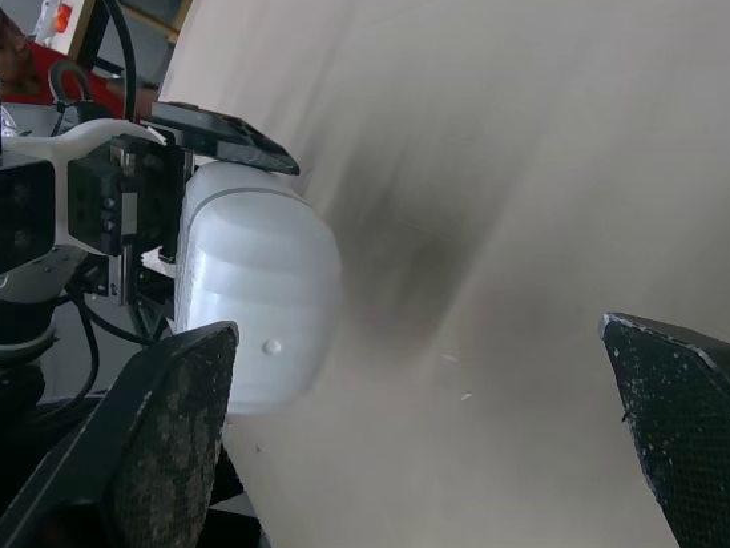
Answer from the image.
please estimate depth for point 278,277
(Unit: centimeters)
14.1
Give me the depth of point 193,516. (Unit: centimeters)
7.3
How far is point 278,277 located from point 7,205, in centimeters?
12.2
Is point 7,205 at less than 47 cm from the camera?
yes
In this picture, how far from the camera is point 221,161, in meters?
0.207
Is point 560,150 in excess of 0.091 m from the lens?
yes
